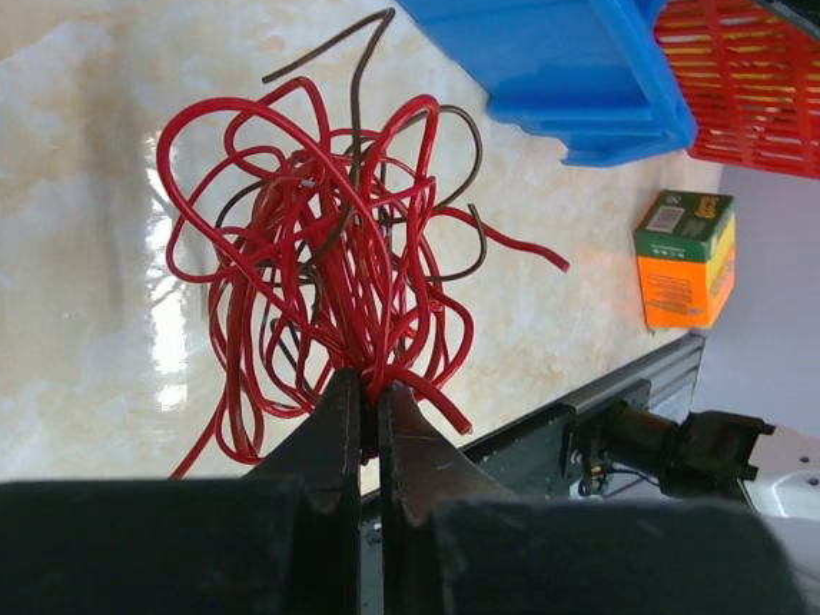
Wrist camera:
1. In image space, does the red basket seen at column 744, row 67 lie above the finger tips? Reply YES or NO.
YES.
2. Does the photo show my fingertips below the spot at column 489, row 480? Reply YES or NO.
NO.
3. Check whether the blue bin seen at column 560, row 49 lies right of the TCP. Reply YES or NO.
YES
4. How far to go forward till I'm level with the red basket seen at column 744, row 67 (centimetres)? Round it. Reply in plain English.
Along where the gripper points, the separation between its tips and the red basket seen at column 744, row 67 is 34 cm.
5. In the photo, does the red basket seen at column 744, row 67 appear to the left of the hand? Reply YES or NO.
NO
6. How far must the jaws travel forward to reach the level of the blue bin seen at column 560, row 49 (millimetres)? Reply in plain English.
Only counting the approach direction, the blue bin seen at column 560, row 49 is forward of the fingertip plane by 180 mm.
